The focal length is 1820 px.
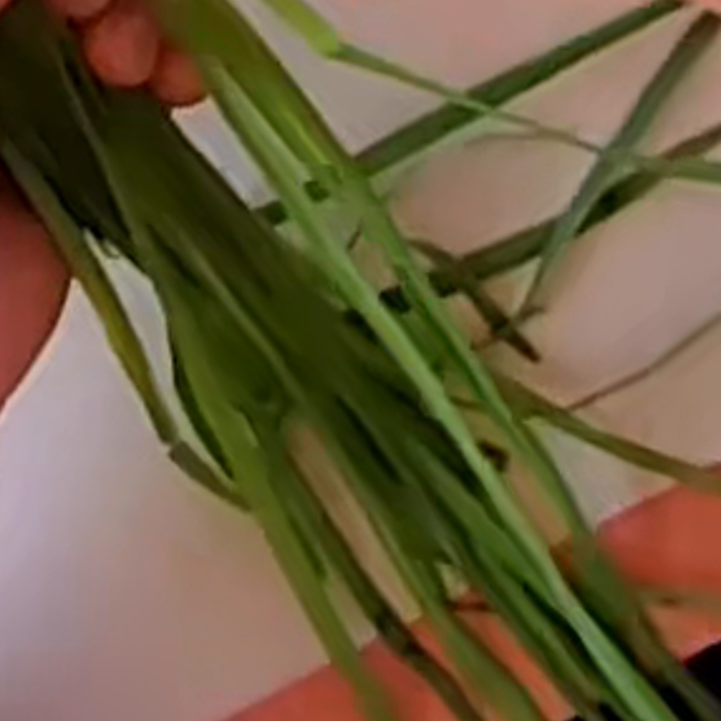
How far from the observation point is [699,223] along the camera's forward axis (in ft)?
1.269

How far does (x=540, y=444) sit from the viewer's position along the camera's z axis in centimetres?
37.5

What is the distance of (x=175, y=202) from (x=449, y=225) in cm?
6.6

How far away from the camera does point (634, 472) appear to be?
1.261ft

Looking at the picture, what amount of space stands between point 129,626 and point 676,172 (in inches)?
5.89

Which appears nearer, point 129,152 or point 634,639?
point 129,152

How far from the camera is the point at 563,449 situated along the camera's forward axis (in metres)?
0.383

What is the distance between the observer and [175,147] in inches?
13.71

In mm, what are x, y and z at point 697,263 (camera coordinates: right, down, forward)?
(71, -20, 388)

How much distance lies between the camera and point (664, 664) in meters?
0.383

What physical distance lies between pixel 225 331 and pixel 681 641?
11.8cm

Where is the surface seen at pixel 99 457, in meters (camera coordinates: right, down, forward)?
(-0.054, 0.020, 0.379)

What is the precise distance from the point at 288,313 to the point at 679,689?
115 mm

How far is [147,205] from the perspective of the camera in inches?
13.65

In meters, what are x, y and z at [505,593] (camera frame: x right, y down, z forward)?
(0.030, 0.049, 0.382)

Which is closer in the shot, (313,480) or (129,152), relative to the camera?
(129,152)

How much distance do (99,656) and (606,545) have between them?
10.9 centimetres

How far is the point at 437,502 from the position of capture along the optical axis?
37.4 centimetres

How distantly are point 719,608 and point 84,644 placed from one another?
13.4 centimetres

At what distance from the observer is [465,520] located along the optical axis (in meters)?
0.375
